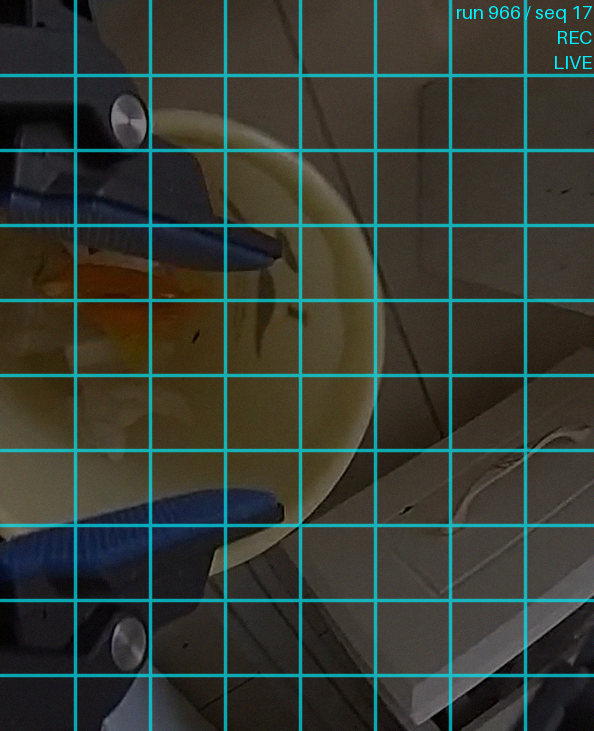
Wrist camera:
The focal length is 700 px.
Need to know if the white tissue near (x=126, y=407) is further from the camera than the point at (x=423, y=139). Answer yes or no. No
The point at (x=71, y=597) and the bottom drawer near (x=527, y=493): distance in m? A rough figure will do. ~0.44 m
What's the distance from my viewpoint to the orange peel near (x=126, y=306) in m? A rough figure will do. ~0.44 m
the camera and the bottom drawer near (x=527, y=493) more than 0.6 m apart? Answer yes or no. No
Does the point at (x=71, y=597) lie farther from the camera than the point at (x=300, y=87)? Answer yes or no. No
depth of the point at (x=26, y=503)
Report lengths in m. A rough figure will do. ~0.32 m
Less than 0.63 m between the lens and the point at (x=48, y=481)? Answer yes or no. Yes
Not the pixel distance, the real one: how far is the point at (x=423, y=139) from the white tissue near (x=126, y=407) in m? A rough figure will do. ~0.34 m
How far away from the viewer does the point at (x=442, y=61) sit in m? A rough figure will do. ~0.58 m
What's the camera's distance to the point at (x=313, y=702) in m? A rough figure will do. ~0.73 m
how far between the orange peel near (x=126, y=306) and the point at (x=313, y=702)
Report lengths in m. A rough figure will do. ~0.52 m
